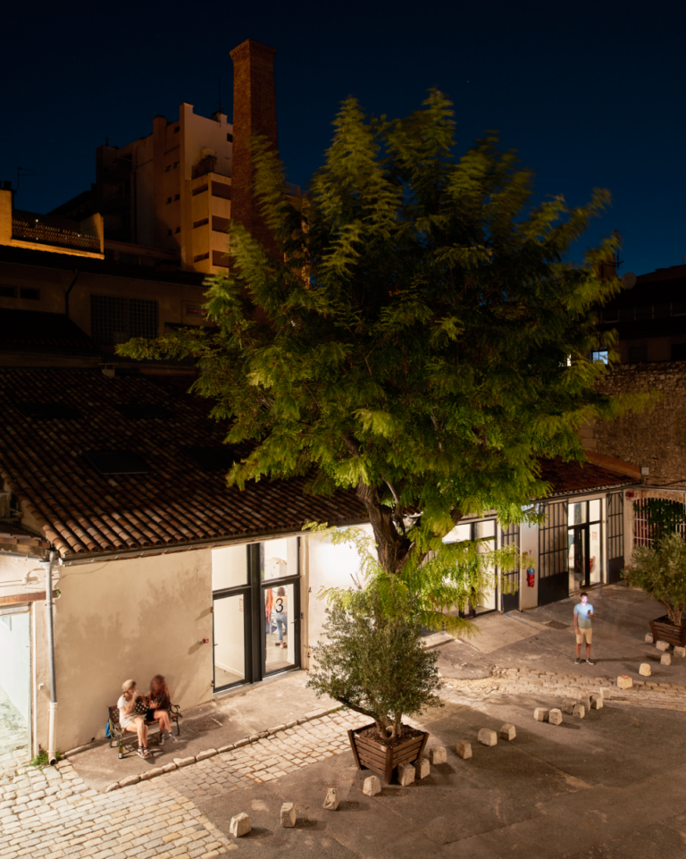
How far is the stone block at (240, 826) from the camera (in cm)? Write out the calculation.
Endpoints: (240, 812), (240, 837)
True size ≈ 30.6 cm
Size in pixels = 837 - 812 = 25 px
Focal length ≈ 650 px
Depth = focal length × true size / size in pixels = 650 × 30.6 / 25 = 795.6 cm
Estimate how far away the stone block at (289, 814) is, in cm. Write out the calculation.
Endpoints: (288, 802), (288, 827)
True size ≈ 31.7 cm
Size in pixels = 827 - 802 = 25 px
Depth = focal length × true size / size in pixels = 650 × 31.7 / 25 = 824.2 cm
